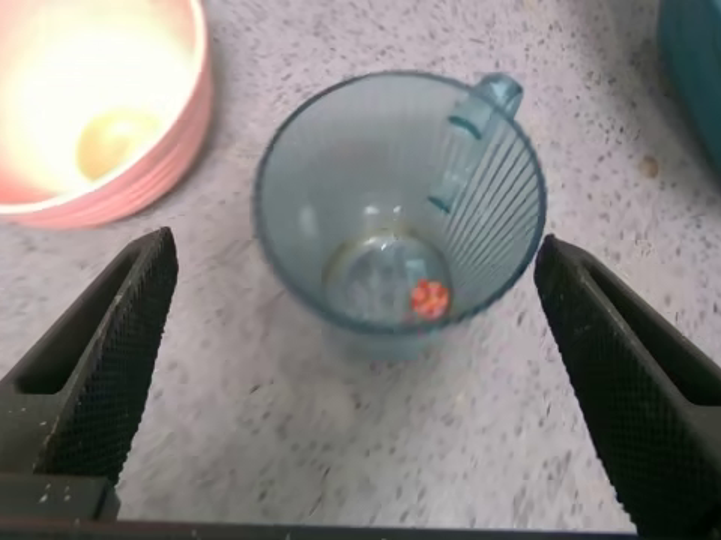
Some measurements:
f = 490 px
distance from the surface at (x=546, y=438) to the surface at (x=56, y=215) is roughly 23 cm
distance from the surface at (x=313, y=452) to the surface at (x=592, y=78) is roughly 25 cm
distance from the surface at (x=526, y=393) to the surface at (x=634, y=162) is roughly 13 cm
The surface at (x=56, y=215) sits 19 cm from the camera.
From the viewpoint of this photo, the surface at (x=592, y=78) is 28 cm away.
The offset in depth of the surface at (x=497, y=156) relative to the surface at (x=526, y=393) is -6 cm.
